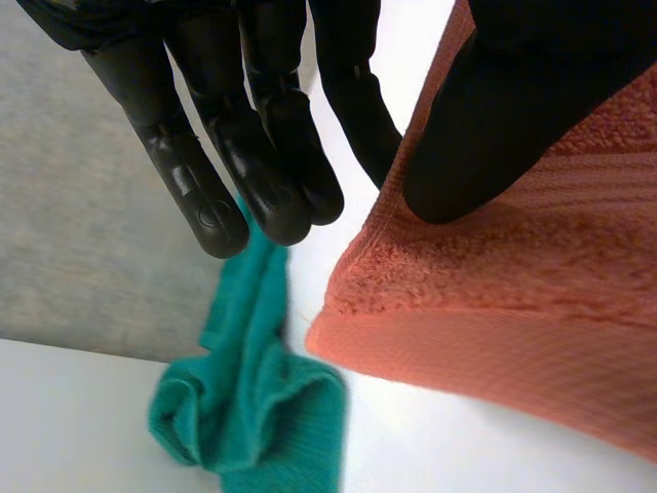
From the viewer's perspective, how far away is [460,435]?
183mm

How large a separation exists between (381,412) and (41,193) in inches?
19.45

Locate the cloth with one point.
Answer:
(513,298)

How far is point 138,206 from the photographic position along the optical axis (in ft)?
1.77

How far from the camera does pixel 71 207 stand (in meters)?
0.51

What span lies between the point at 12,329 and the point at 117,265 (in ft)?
0.50

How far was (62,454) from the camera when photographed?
37.5 centimetres

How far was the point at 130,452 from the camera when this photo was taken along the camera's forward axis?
40.6cm

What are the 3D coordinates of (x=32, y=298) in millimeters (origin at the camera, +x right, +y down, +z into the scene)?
(-388, 63, 522)

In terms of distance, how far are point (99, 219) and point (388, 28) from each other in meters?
0.42

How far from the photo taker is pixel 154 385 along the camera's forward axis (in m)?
0.53

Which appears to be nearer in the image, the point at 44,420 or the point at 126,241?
the point at 44,420

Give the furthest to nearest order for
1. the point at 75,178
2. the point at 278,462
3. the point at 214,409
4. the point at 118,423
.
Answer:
the point at 75,178, the point at 118,423, the point at 214,409, the point at 278,462

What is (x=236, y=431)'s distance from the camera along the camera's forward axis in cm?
36.2

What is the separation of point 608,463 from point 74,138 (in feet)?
1.91

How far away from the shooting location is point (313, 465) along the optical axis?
27.3cm

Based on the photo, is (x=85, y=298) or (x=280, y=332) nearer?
(x=280, y=332)

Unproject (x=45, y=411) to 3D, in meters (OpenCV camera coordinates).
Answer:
(-0.298, 0.170, 0.420)
